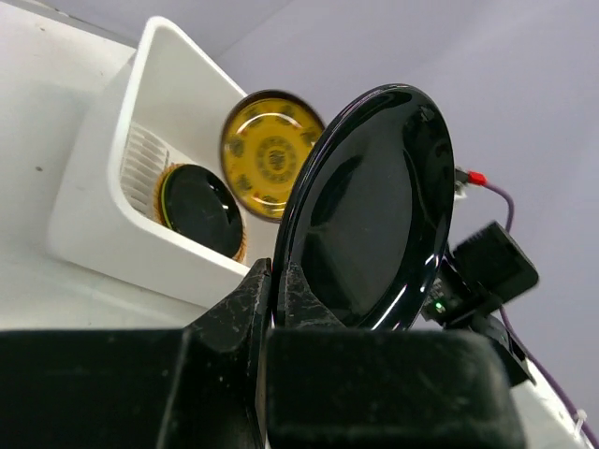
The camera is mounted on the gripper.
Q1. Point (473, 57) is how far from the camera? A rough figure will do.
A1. About 23 inches

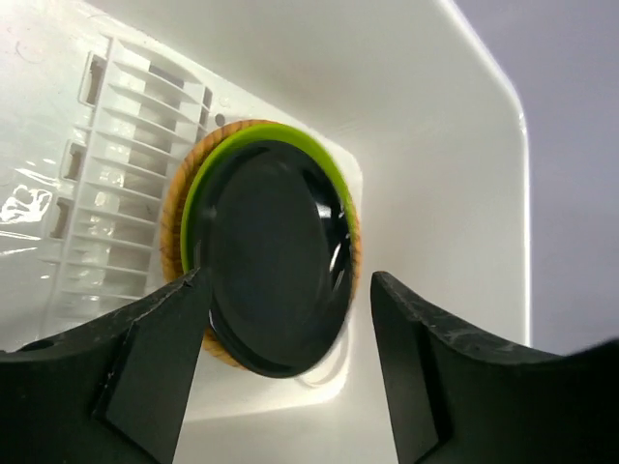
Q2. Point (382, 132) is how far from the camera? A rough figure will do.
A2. About 13 inches

